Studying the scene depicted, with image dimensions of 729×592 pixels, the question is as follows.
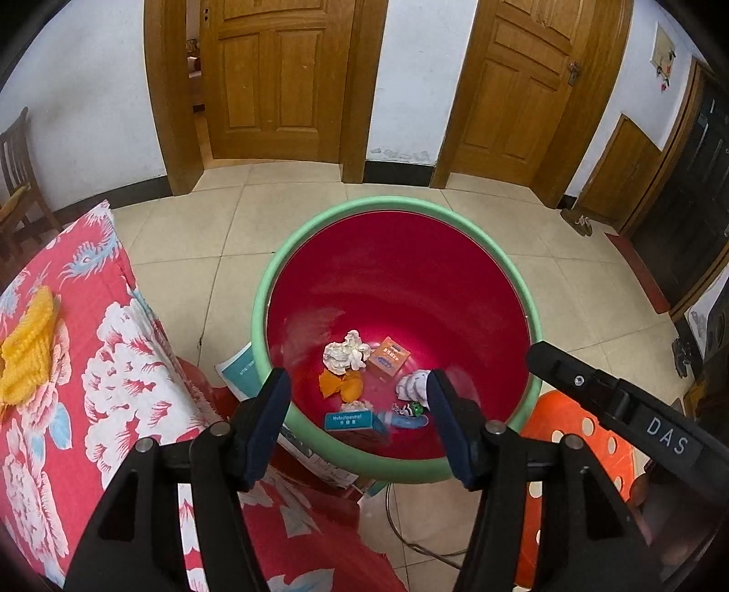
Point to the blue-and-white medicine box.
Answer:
[350,420]

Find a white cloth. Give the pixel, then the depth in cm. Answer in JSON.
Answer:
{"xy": [413, 385], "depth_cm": 37.0}

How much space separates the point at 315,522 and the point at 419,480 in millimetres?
80

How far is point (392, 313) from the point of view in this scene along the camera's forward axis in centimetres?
39.6

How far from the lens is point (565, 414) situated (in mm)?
257

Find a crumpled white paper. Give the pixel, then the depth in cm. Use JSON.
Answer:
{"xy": [346, 355], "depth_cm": 40.4}

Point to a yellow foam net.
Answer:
[28,355]

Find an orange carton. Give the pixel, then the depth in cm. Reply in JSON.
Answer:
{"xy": [388, 360], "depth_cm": 39.3}

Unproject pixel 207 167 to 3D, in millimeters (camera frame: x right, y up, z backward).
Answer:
(-878, 768, -1289)

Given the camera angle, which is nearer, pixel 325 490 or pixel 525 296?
pixel 525 296

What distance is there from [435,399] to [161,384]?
0.508ft

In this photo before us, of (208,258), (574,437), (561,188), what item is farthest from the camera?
(561,188)

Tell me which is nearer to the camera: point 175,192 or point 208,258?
point 208,258

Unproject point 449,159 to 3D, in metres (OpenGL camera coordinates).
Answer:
(0.427, 0.700, -1.201)

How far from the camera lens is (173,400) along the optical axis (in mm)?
131

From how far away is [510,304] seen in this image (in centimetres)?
24.6

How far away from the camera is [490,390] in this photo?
0.837 feet

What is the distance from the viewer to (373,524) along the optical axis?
50.5 centimetres

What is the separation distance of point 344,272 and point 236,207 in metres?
1.015

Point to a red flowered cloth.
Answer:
[114,387]

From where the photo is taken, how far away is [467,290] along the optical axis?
30.1 cm

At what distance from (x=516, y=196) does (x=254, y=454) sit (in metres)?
1.848

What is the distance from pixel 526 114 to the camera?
1.142 metres
